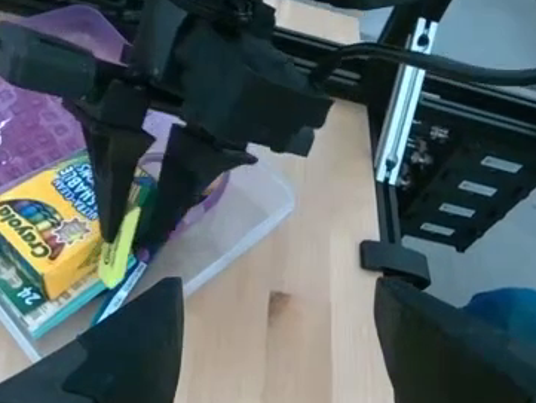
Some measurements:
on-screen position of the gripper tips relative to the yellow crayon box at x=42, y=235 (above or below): Below.
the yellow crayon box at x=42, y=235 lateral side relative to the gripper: Left.
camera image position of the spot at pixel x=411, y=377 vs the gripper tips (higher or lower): Lower.
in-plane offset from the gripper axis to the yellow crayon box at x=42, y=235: Left by 12.8 cm; down by 5.3 cm.
